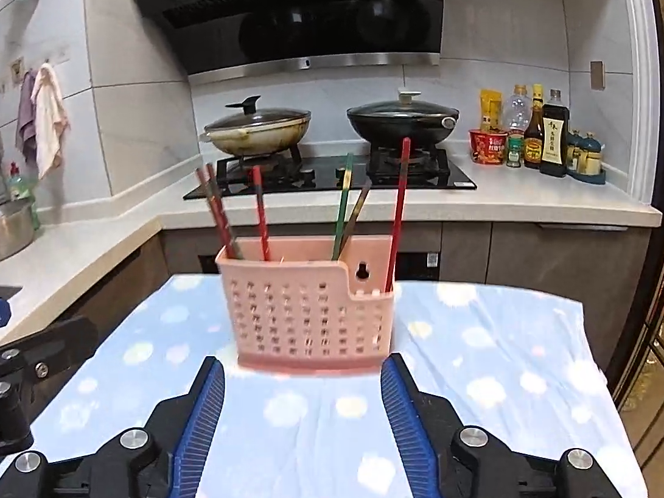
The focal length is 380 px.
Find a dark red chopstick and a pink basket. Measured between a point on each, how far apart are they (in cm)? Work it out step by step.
Dark red chopstick: pixel (389, 287), depth ≈ 40.5 cm
Pink basket: pixel (305, 312), depth ≈ 39.9 cm
Offset across the image ≈ 9.6 cm
Depth offset = 40.5 − 39.9 = 0.6 cm
Total distance = √(offset across the image² + depth offset²) = √(9.6² + 0.6²) = 9.6 cm
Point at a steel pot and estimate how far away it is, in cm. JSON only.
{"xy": [383, 122], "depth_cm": 91.0}
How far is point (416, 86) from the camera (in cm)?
116.7
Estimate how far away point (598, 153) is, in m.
0.839
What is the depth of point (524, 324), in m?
0.465
